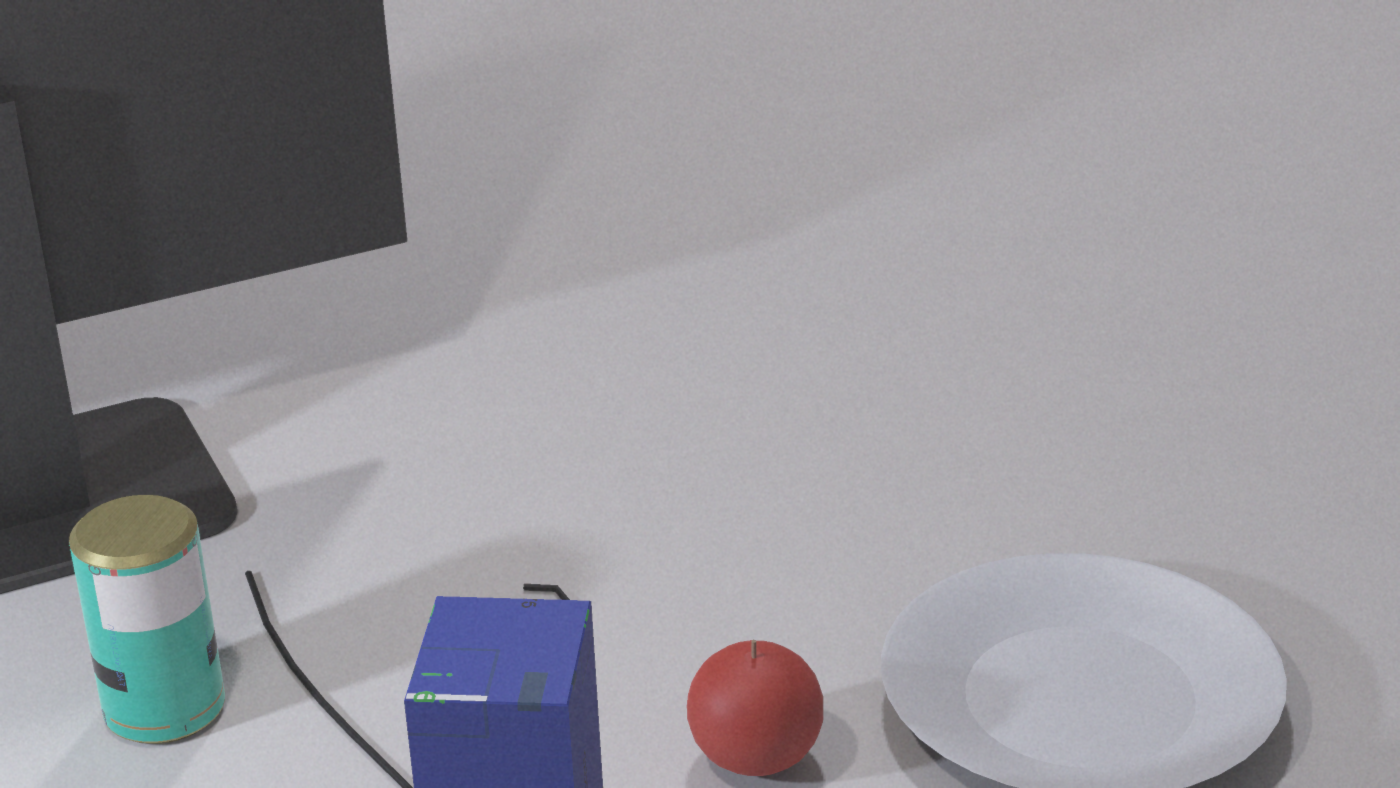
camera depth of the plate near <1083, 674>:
4.4 feet
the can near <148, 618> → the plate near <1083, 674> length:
1.6 feet
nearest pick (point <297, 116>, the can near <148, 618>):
the can near <148, 618>
